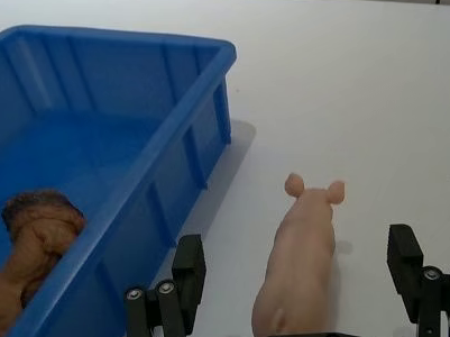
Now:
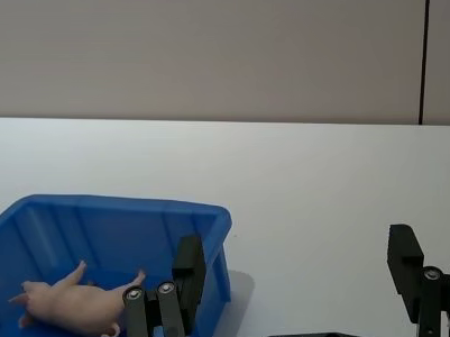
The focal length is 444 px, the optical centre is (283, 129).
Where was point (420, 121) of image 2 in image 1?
[437, 0]
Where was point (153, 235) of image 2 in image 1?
[152, 72]
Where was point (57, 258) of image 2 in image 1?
[51, 98]
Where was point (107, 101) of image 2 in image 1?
out of view
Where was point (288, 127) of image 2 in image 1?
out of view
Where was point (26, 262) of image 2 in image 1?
[18, 95]
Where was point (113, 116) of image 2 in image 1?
out of view
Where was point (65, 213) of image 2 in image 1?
[59, 46]
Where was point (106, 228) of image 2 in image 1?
[102, 64]
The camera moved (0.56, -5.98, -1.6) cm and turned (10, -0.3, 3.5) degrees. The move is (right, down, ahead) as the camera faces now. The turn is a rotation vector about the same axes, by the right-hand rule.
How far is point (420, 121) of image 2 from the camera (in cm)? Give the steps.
Match in image 1: (437, 0)
Lens distortion: small
Without the rotation = (437, 0) rotated by (-10, 0.3, -3.5) degrees = (428, 72)
Parallax in y = 72 − 121 = -49 px
Pixels from centre = 72 − 129 = -57 px
Depth = (focal length × move down − pixels from centre × move ahead) / parallax = (444 × (-5.98) − (-57) × (-1.6)) / (-49) = (-2655.12 − 91.2) / (-49) = -2746.32 / (-49) = 56.0 cm
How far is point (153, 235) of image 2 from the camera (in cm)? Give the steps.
Match in image 1: (152, 72)
Lens distortion: small
Without the rotation = (152, 72) rotated by (-10, 0.3, -3.5) degrees = (154, 158)
Parallax in y = 158 − 235 = -77 px
Pixels from centre = 158 − 129 = 29 px
Depth = (focal length × move down − pixels from centre × move ahead) / parallax = (444 × (-5.98) − 29 × (-1.6)) / (-77) = (-2655.12 − (-46.4)) / (-77) = -2608.72 / (-77) = 33.9 cm
